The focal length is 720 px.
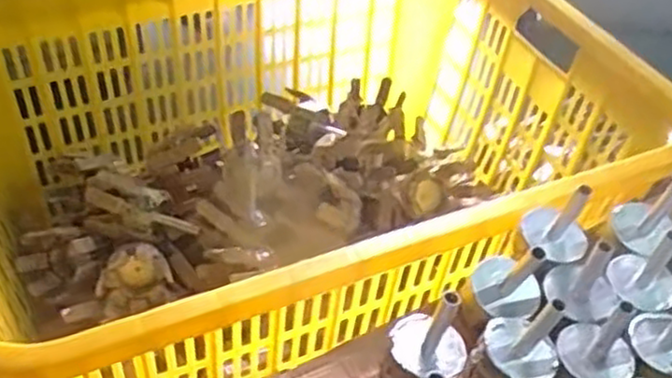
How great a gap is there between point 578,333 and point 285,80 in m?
0.70

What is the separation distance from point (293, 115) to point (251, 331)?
1.573ft

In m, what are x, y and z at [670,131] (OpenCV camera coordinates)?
(0.372, -0.064, 0.817)

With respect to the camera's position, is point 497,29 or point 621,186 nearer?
point 621,186

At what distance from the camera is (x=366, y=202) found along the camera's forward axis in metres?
1.04

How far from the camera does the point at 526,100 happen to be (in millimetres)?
1080

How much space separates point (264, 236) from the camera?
100.8cm

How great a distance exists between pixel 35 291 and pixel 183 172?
0.840 feet

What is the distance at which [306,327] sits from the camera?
716 millimetres

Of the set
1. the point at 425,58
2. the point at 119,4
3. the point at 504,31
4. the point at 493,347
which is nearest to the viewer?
the point at 493,347

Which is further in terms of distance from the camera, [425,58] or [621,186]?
[425,58]

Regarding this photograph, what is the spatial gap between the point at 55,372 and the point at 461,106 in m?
0.82

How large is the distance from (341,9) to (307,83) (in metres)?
0.14

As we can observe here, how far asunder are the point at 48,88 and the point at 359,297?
53.9 cm

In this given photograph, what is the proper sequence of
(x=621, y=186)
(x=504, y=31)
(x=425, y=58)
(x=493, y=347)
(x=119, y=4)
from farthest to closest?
1. (x=425, y=58)
2. (x=504, y=31)
3. (x=119, y=4)
4. (x=621, y=186)
5. (x=493, y=347)

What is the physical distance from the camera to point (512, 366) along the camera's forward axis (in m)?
0.57

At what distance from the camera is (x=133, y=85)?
1021mm

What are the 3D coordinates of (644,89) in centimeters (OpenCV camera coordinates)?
(37.0, -11.9, 88.2)

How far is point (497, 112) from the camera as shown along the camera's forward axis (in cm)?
112.5

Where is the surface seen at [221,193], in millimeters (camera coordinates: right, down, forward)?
(-159, 7, 986)

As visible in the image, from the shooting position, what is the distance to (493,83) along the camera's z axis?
1.12 meters

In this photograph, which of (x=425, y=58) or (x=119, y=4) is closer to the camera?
(x=119, y=4)

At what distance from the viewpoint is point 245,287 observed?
23.38 inches
